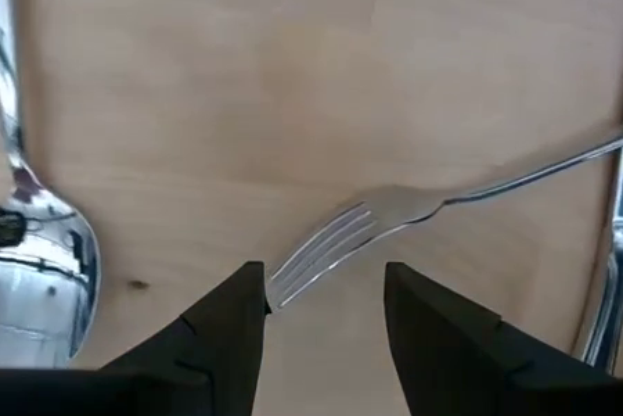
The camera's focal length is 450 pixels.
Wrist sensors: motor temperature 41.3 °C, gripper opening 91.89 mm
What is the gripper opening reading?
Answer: 91.89 mm
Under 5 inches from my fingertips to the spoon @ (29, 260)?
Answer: Yes.
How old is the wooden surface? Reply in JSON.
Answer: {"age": null, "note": "can't tell from the photo"}
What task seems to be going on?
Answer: Picking up a fork
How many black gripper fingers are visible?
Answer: Two
